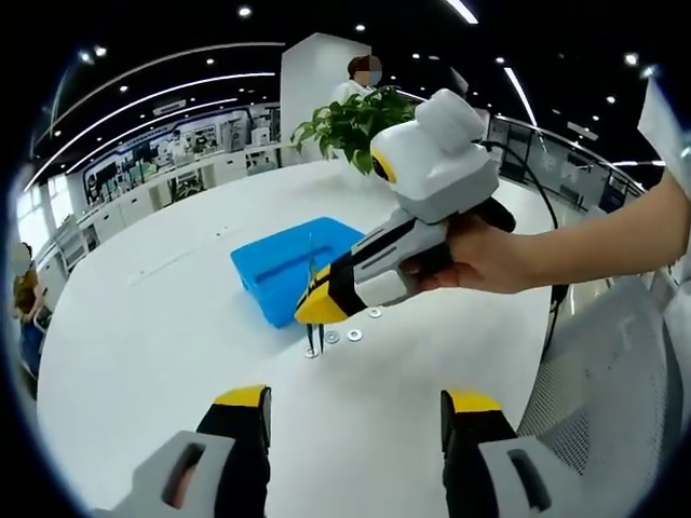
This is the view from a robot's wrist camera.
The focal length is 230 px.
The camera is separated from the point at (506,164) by 152.7 inches.
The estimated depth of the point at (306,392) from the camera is 7.7 inches.
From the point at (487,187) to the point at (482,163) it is 0.6 inches.
